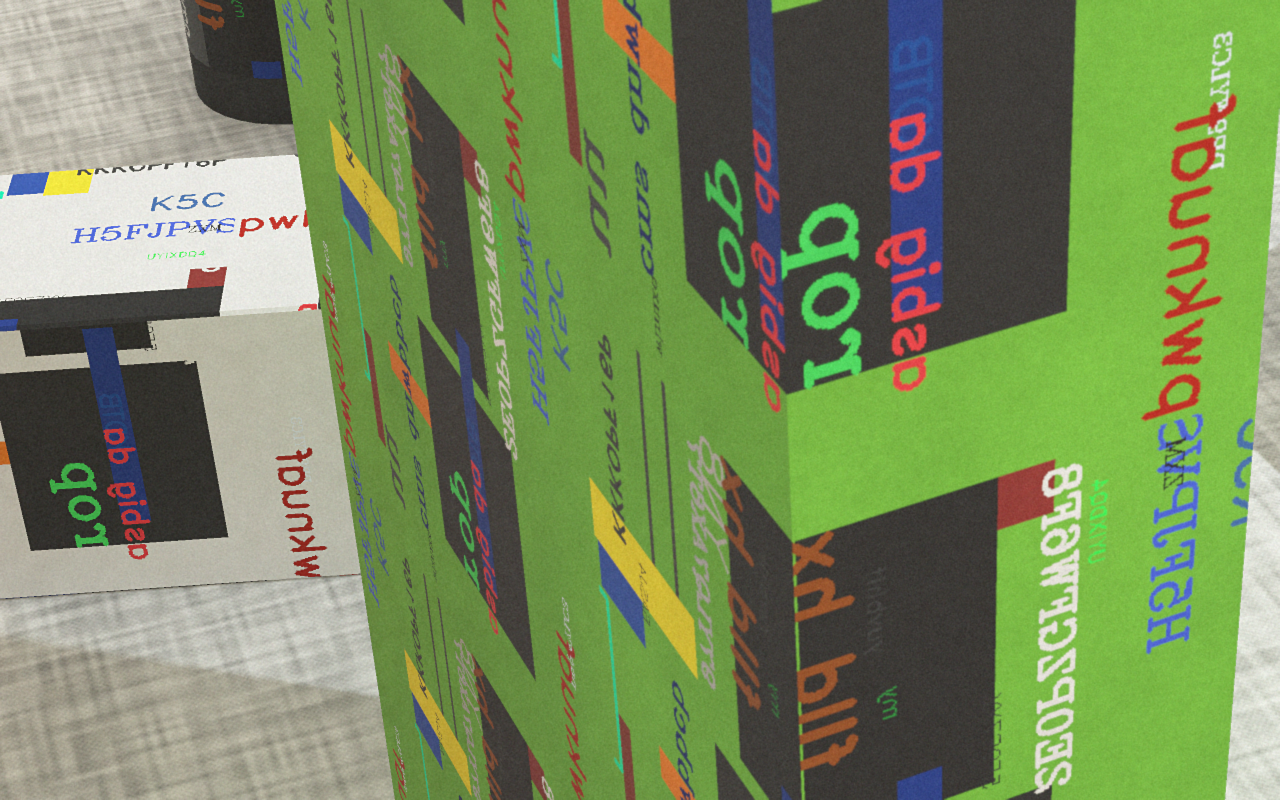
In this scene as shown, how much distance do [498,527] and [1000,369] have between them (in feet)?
0.439

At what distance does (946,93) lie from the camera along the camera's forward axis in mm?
266

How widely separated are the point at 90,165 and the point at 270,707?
253 mm

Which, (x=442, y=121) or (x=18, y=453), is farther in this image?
(x=18, y=453)

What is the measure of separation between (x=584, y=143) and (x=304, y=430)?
292 mm

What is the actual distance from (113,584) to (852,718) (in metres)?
0.346

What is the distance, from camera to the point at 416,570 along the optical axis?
0.468 metres

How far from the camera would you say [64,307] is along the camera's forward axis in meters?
0.586

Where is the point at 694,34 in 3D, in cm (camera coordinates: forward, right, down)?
(27.3, 0.5, -3.6)

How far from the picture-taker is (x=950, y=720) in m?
0.311

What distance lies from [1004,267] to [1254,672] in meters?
0.318

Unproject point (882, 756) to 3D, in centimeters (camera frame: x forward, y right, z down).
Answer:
(30.9, 2.7, 4.0)

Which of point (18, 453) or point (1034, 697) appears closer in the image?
point (1034, 697)

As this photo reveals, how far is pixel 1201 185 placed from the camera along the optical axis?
0.285 m

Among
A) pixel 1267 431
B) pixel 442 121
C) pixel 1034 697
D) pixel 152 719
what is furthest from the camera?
pixel 1267 431

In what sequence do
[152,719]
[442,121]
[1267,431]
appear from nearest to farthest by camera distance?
[442,121] < [152,719] < [1267,431]

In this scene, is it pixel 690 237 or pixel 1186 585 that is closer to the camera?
pixel 690 237

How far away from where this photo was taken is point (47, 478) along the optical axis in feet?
1.979

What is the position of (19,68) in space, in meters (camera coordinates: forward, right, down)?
(0.840, -0.189, -0.101)

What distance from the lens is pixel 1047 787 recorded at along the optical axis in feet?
1.061

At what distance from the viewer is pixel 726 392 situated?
11.56 inches

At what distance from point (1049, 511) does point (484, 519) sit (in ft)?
0.429

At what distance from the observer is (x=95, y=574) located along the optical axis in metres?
0.618
